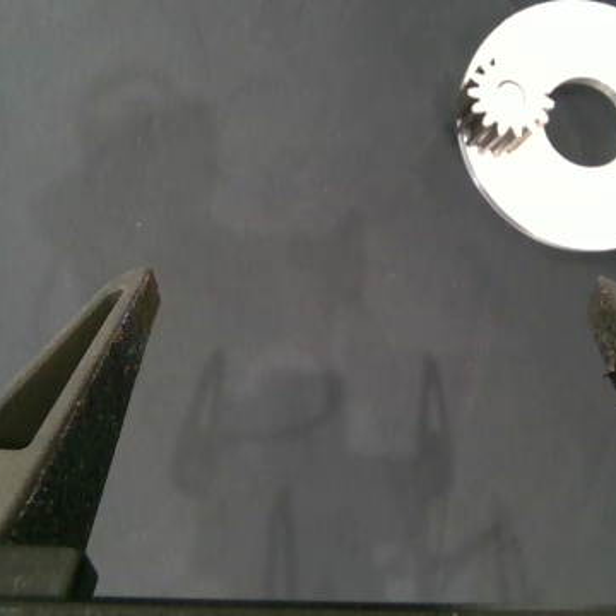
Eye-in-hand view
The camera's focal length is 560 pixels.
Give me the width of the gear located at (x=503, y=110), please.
3.9 centimetres
